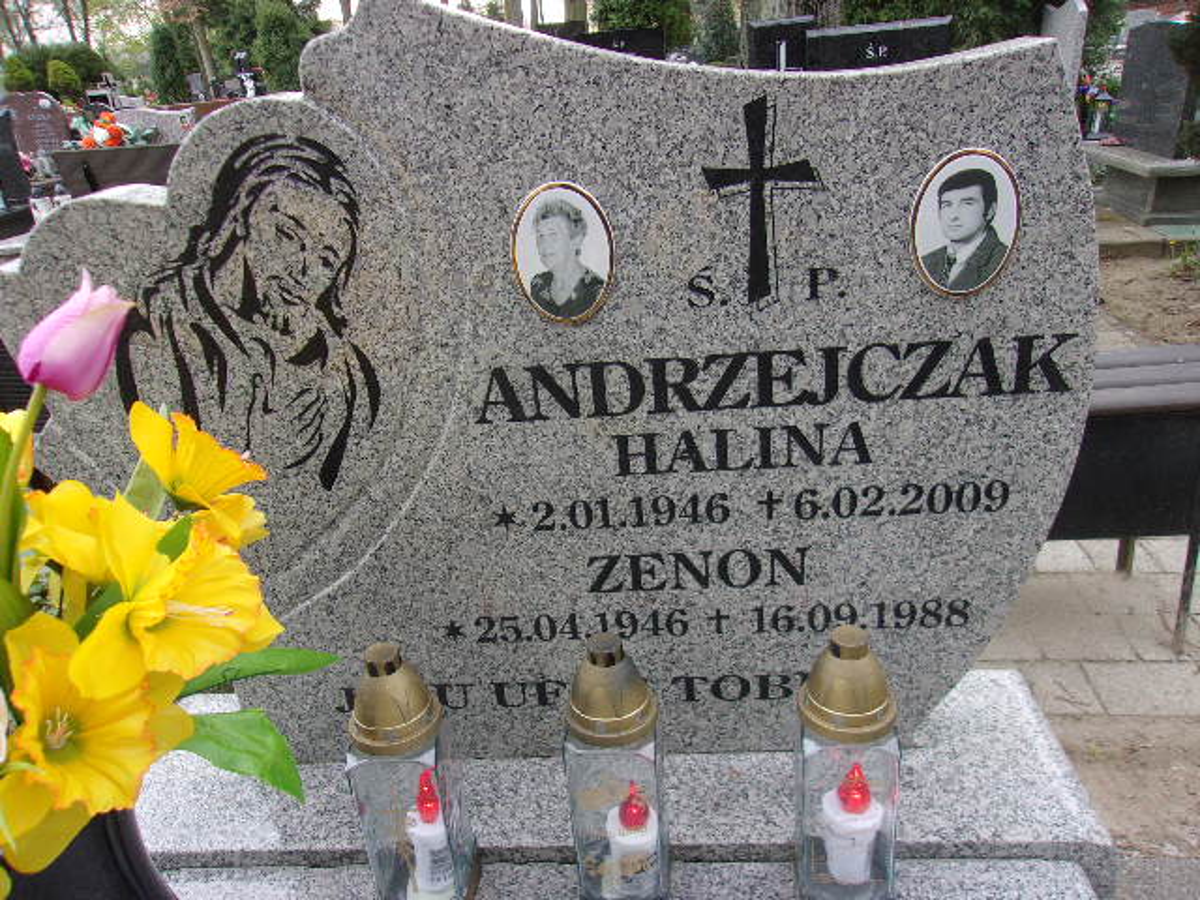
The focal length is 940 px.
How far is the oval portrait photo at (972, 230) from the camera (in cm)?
92.7
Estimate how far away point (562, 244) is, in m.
0.965
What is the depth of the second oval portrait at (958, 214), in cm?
92.7
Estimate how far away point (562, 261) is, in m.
0.965
